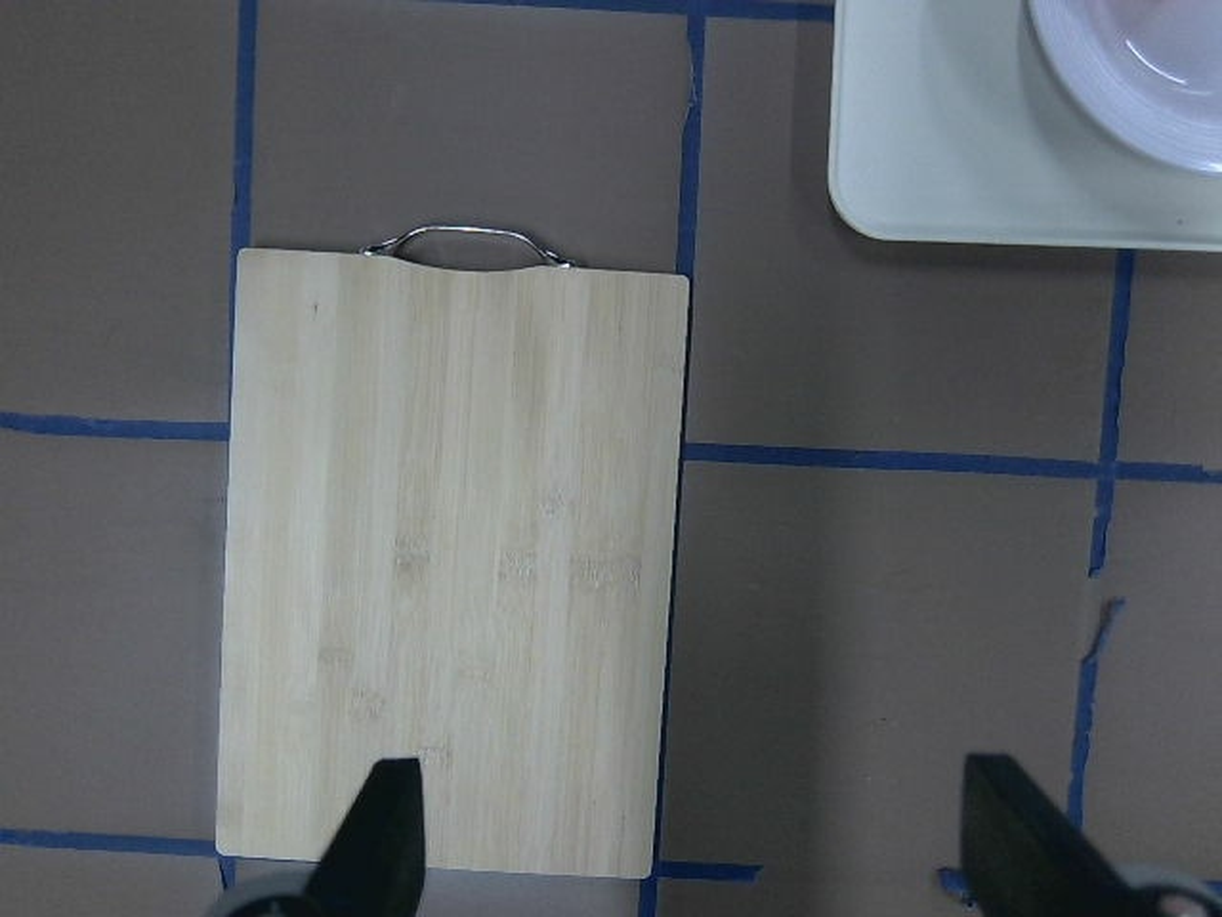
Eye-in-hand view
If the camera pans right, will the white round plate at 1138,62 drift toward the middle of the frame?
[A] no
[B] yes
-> [B]
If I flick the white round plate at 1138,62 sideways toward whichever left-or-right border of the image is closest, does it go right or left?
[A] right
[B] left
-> [A]
